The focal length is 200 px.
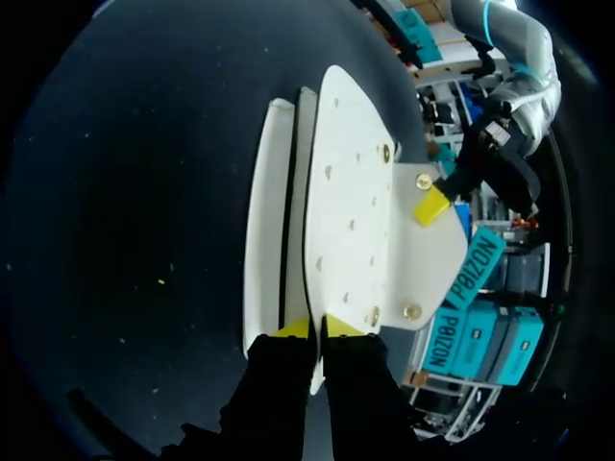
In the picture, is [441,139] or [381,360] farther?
[441,139]

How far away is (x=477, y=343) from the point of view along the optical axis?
0.62 meters

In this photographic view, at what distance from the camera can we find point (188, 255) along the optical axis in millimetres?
99

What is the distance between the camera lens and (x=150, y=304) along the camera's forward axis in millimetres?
80

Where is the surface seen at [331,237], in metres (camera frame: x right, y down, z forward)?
(0.007, -0.001, 0.111)

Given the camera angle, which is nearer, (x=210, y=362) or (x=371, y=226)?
(x=210, y=362)

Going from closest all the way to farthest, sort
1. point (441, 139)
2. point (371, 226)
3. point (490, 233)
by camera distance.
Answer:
1. point (371, 226)
2. point (490, 233)
3. point (441, 139)

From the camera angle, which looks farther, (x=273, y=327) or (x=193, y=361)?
(x=273, y=327)

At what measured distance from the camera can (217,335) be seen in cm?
11.0

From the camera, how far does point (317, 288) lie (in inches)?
3.96

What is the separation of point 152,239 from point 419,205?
230 mm

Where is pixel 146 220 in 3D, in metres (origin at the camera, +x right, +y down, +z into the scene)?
(-0.090, -0.010, 0.079)

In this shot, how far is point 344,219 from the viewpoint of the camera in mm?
121

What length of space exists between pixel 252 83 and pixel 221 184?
8.6 centimetres

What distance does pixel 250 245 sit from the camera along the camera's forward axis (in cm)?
12.9

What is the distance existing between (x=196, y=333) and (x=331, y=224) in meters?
0.11

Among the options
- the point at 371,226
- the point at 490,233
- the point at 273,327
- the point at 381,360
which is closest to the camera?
the point at 381,360

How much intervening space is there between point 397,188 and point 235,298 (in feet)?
0.64

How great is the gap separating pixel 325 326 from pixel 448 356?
101.4 cm

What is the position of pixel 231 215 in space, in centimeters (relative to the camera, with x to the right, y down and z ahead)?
(-5.4, -1.4, 11.7)

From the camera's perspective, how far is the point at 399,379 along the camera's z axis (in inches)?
17.29

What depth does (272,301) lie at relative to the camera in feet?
0.43

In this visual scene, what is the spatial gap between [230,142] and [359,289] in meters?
0.14
